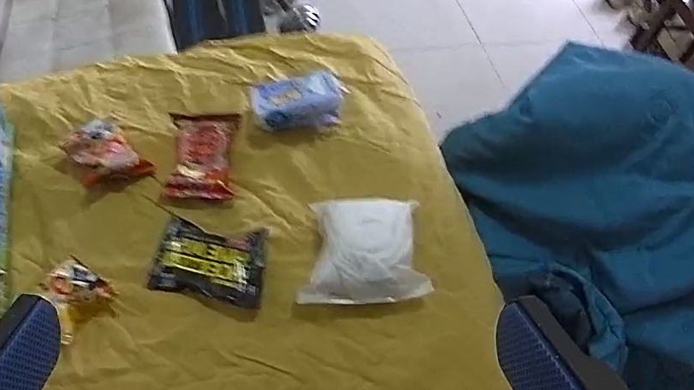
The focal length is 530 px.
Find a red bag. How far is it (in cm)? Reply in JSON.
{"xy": [201, 159], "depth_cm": 56.3}
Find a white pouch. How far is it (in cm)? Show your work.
Pixel: (365, 253)
Endpoints: (364, 199), (364, 305)
Size in the image = 305 - 199 = 106 px
Real size ~ 10.3 cm
Distance = focal length * real size / size in the image = 530 * 10.3 / 106 = 51.5 cm
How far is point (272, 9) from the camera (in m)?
1.68
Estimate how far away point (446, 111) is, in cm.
154.3
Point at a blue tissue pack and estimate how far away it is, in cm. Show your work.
Pixel: (295, 101)
Endpoints: (255, 115), (345, 94)
Size in the image = sqrt((345 - 255)**2 + (115 - 94)**2) = 92 px
Real size ~ 10.3 cm
Distance = focal length * real size / size in the image = 530 * 10.3 / 92 = 59.3 cm
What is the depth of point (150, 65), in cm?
65.5
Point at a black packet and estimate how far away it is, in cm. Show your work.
Pixel: (207, 263)
Endpoints: (203, 298), (213, 233)
Size in the image = sqrt((213 - 203)**2 + (298 - 233)**2) = 66 px
Real size ~ 6.6 cm
Distance = focal length * real size / size in the image = 530 * 6.6 / 66 = 53.0 cm
